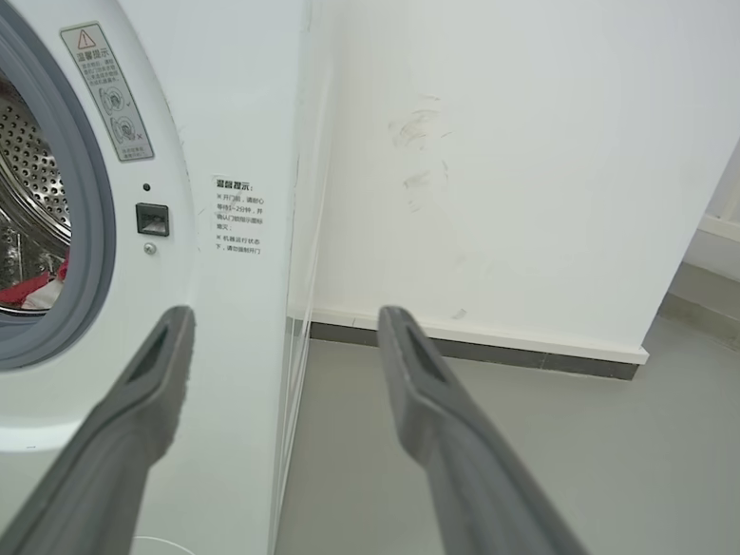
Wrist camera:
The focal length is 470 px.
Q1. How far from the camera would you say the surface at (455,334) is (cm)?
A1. I'd estimate 102.7 cm.

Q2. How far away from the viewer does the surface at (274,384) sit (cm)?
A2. It's roughly 34.4 cm from the lens.

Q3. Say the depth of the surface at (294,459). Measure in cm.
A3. Approximately 73.8 cm.

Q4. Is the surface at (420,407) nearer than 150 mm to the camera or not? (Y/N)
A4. Y

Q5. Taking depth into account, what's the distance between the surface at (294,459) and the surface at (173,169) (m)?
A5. Looks like 0.581 m.

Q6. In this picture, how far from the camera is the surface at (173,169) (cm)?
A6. 28.7 cm, roughly.

